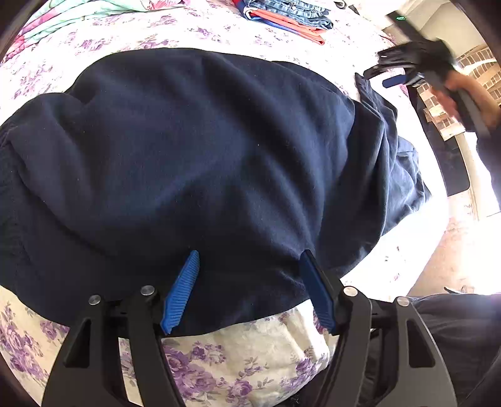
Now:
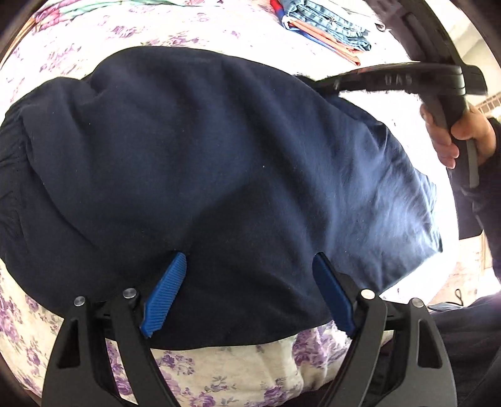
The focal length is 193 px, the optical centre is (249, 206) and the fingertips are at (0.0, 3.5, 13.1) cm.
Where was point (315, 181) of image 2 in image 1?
[306, 155]
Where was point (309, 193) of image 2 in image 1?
[303, 167]
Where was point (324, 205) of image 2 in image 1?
[316, 177]
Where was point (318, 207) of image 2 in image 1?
[311, 179]
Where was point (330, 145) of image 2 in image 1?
[314, 120]
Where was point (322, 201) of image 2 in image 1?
[314, 173]
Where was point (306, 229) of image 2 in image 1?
[302, 203]
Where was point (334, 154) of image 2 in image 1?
[319, 129]
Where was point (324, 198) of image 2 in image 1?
[315, 171]
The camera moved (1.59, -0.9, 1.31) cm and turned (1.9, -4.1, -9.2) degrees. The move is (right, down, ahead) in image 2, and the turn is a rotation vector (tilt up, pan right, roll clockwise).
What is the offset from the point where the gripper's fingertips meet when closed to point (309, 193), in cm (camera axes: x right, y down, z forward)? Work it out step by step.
Same point in image 1: (303, 167)
Lens distortion: too large to triangulate
Depth ≈ 13.6 cm
Right of the camera ≈ 4.4 cm
Down from the camera ≈ -0.9 cm
From the fingertips = (right, down, depth) − fingertips = (4.4, -0.9, 13.6) − (0.0, 3.5, 13.1) = (4.4, -4.4, 0.5) cm
Is that point where the fingertips would close? no
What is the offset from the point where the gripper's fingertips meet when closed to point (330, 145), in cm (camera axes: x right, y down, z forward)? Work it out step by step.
Same point in image 1: (314, 120)
Lens distortion: too large to triangulate
Depth ≈ 15.3 cm
Right of the camera ≈ 7.2 cm
Down from the camera ≈ -5.4 cm
From the fingertips = (right, down, depth) − fingertips = (7.2, -5.4, 15.3) − (0.0, 3.5, 13.1) = (7.2, -8.9, 2.2) cm
Is that point where the fingertips would close? no
